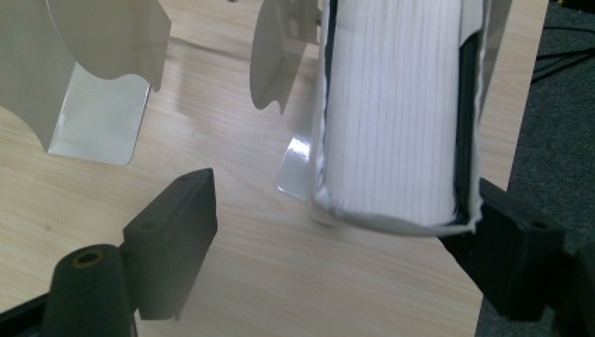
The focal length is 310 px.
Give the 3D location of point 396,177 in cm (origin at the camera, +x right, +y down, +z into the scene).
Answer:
(2.6, 0.3, 8.1)

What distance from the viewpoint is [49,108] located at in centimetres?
29.3

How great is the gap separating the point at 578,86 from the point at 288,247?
3.853ft

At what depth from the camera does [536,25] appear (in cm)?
30.7

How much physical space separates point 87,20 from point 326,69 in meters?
0.181

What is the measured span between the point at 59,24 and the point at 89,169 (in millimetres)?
168

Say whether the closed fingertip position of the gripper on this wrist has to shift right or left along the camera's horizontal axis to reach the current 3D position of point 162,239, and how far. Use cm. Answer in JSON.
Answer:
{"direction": "left", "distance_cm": 3.8}

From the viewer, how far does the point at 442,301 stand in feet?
0.874

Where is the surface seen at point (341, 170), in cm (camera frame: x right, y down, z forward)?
(1.2, 0.1, 8.2)

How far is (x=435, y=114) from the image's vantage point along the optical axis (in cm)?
8.2

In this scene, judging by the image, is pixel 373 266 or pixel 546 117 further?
pixel 546 117

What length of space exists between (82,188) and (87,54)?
15.7 cm

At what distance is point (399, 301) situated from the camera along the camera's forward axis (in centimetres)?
26.7

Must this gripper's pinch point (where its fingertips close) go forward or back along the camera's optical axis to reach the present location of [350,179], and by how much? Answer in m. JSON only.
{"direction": "back", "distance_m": 0.031}

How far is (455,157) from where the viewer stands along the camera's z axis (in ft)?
0.267

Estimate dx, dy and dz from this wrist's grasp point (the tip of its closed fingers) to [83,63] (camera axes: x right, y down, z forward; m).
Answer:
(-0.140, -0.071, 0.074)

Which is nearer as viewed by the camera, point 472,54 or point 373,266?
point 472,54

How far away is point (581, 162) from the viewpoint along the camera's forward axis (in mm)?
921

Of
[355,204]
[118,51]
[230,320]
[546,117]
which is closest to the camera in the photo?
[355,204]

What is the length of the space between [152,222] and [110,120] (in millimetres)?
285

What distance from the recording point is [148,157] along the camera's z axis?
295mm

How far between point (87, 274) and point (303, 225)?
0.230m

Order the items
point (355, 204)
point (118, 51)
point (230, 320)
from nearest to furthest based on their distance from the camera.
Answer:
point (355, 204) < point (118, 51) < point (230, 320)

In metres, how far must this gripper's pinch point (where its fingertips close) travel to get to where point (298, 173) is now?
0.176

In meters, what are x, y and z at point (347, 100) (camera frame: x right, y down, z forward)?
(0.014, -0.019, 0.084)

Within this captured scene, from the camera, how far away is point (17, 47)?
10.13 inches

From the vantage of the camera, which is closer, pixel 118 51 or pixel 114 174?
pixel 118 51
